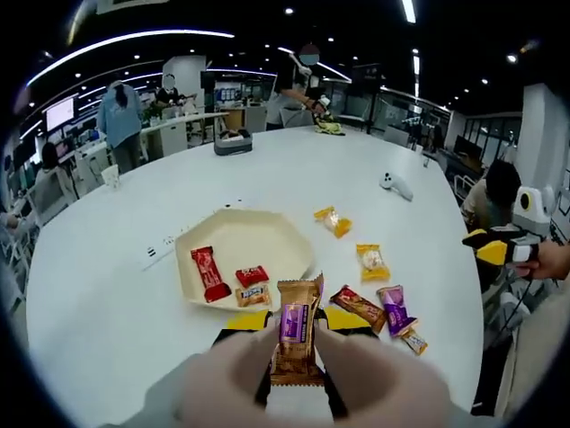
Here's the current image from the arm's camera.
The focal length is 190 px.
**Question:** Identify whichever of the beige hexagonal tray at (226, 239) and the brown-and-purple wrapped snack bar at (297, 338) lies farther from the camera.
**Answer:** the beige hexagonal tray

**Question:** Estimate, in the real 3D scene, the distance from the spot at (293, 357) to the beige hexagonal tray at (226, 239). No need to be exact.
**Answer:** approximately 26 cm

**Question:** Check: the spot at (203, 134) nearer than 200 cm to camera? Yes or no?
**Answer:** no

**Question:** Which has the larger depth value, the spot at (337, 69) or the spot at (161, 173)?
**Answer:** the spot at (337, 69)

